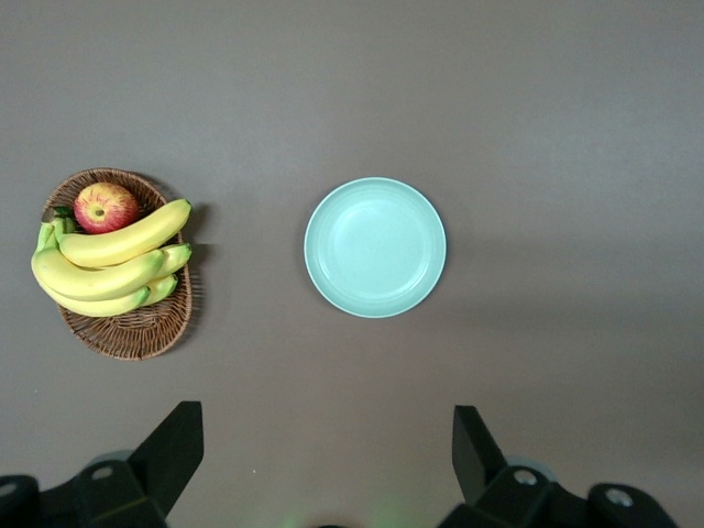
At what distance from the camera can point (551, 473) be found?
26.50 inches

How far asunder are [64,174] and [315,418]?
0.522 meters

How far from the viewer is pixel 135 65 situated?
0.587 metres

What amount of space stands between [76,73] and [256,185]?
0.961 ft

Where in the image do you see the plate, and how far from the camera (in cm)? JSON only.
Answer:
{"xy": [375, 249], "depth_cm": 61.8}

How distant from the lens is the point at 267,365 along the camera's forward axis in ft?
2.161

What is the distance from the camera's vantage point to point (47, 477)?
0.701 metres

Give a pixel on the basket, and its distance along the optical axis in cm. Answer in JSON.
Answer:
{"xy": [132, 336], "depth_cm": 64.4}

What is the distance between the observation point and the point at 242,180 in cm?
61.2

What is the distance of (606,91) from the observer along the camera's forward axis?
579 mm

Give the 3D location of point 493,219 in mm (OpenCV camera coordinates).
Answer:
(198, -71, 612)

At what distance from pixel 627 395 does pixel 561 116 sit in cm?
43.3

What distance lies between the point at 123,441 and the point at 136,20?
0.636 metres

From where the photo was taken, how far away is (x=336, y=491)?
2.269 ft

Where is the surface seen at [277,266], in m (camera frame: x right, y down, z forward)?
(-0.115, -0.003, 0.632)

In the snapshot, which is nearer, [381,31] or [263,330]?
[381,31]

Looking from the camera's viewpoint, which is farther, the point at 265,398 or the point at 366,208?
the point at 265,398

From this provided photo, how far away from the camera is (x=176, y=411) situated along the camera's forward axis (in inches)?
5.50

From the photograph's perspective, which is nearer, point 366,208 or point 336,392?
point 366,208
